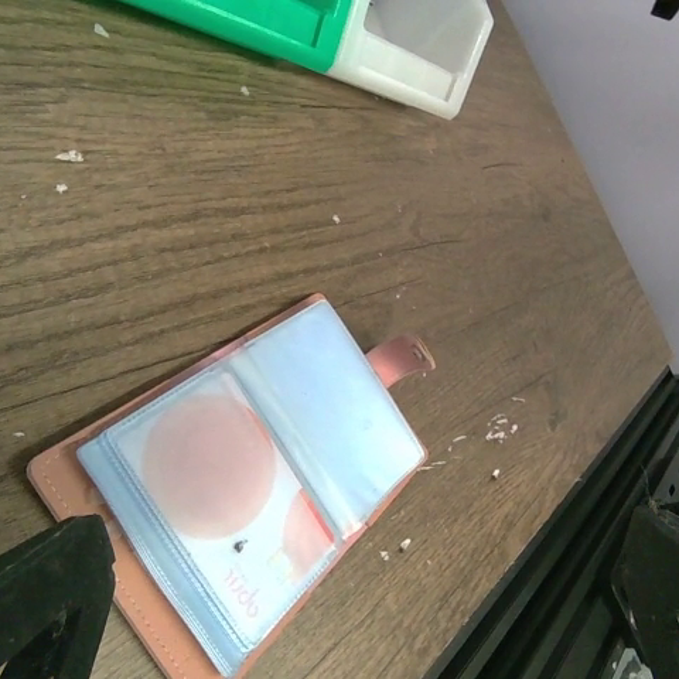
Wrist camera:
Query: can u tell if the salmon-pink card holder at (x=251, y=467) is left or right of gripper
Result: Left!
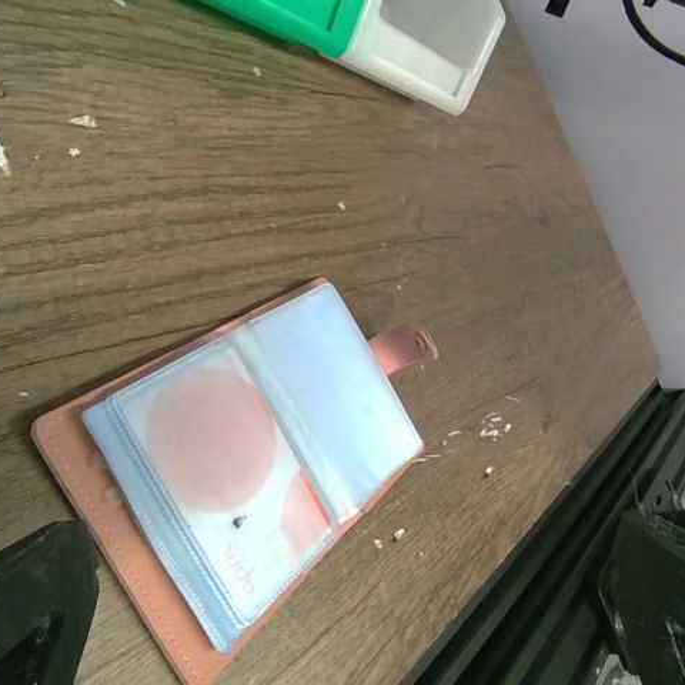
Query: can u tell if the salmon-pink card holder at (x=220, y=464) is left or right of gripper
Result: Left!
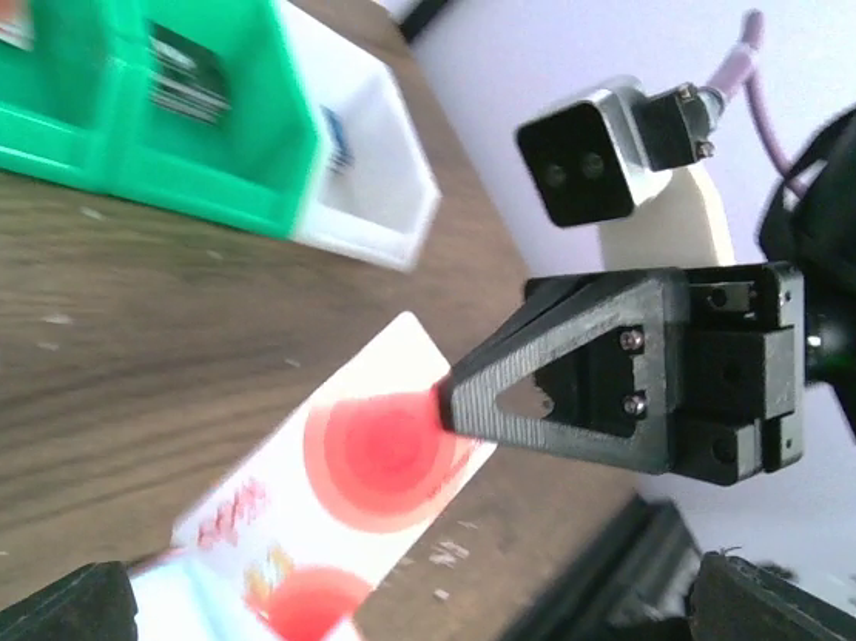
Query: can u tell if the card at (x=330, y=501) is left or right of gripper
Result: Left!
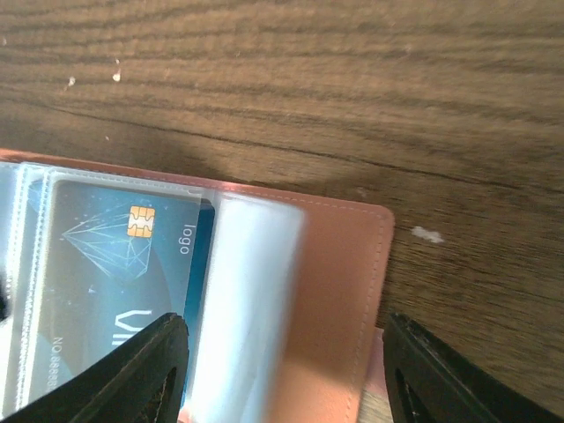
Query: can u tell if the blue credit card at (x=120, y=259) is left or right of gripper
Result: Left!
